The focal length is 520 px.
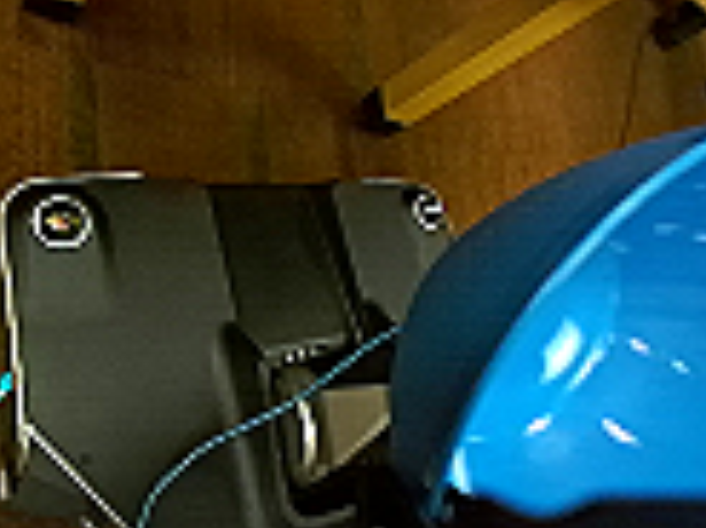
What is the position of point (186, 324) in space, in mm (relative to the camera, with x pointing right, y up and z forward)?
(-180, -65, 550)

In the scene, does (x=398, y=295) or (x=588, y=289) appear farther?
(x=398, y=295)

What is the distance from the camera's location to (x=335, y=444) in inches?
19.00

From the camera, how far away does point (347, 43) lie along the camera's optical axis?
122.1 centimetres

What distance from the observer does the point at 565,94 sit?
1839mm

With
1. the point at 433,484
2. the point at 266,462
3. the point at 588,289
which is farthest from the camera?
the point at 266,462

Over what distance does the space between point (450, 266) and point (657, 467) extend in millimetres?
105

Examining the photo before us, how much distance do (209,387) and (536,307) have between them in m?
0.489

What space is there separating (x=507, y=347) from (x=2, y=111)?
2.885 ft

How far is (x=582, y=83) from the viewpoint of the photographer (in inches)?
76.18

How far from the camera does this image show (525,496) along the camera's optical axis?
0.167 m

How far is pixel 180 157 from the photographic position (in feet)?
2.981

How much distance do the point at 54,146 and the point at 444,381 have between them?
0.842 m

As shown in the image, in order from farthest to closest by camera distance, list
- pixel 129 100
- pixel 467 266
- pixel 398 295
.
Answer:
pixel 129 100
pixel 398 295
pixel 467 266

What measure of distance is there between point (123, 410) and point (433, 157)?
1032 mm

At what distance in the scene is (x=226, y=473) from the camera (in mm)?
516

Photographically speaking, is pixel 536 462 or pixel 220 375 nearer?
pixel 536 462

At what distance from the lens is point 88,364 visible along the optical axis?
19.18 inches

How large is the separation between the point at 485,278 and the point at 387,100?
1073mm

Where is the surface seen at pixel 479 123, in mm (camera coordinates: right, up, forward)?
(349, 393, 1492)

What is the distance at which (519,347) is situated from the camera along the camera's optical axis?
0.166 meters

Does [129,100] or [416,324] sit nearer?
[416,324]

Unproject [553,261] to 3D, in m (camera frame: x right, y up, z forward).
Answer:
(0.039, 0.001, 0.105)
